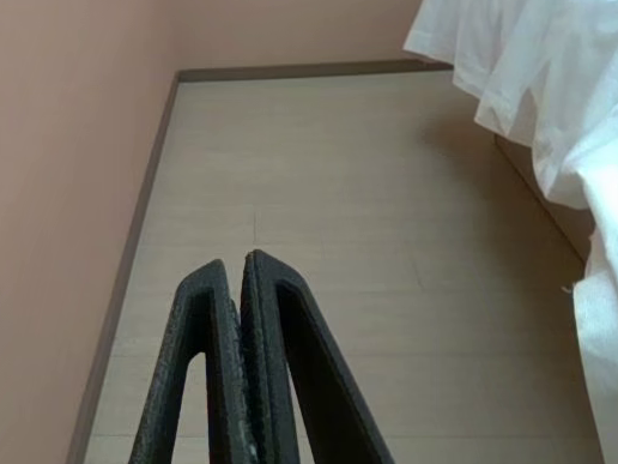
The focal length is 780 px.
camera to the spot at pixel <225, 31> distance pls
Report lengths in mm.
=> Looking through the camera, the spot at pixel <225, 31> is about 2704 millimetres away.
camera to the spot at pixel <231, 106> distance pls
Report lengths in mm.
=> Looking through the camera, the spot at pixel <231, 106> is about 2520 millimetres away.
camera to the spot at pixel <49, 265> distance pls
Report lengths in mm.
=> Looking through the camera, the spot at pixel <49, 265> is about 972 millimetres away.
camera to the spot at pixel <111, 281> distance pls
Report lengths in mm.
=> Looking through the camera, the spot at pixel <111, 281> is about 1394 millimetres away.
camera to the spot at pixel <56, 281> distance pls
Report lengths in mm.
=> Looking through the camera, the spot at pixel <56, 281> is about 1009 millimetres away.
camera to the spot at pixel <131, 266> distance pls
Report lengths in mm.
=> Looking through the camera, the spot at pixel <131, 266> is about 1584 millimetres away.
